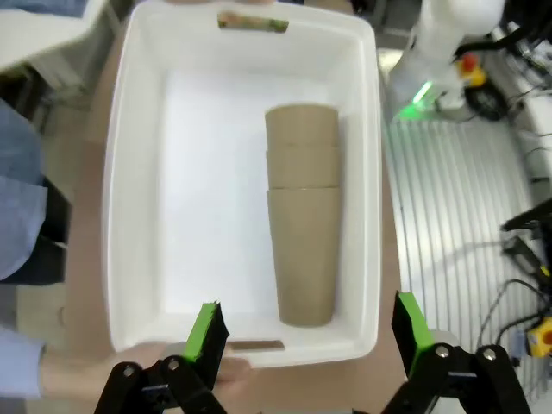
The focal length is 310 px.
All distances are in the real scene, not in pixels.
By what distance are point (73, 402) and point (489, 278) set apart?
91.5 cm

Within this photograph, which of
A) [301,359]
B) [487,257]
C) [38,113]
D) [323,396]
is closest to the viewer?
[301,359]

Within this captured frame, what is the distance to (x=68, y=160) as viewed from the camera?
154.6cm

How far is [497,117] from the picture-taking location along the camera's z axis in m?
0.733

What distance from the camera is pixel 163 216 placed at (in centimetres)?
38.1

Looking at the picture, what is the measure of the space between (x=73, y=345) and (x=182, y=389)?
532mm

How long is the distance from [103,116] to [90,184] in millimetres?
158

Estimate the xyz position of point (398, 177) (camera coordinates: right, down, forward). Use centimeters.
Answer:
(27.9, -8.2, 68.3)

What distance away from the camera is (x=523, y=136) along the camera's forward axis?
2.247 ft

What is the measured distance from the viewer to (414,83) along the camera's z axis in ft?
2.225

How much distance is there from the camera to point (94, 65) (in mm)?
1741

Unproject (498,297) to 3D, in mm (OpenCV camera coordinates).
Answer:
(522, 199, 591)

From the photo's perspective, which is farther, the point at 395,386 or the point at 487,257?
the point at 487,257

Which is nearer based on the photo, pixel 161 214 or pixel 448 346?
pixel 448 346

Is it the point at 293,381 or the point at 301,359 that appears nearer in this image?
the point at 301,359

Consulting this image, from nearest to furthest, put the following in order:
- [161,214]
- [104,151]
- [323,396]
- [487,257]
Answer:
[161,214], [323,396], [104,151], [487,257]

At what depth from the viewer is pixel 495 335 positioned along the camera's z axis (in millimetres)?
561

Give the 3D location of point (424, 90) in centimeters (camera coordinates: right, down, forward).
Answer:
(36.7, -30.2, 67.8)

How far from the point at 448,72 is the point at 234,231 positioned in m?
0.659

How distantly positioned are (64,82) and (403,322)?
2.294 m

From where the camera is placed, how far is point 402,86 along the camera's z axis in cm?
71.3

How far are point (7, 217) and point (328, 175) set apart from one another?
1.886 feet

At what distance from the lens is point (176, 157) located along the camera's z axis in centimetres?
39.1
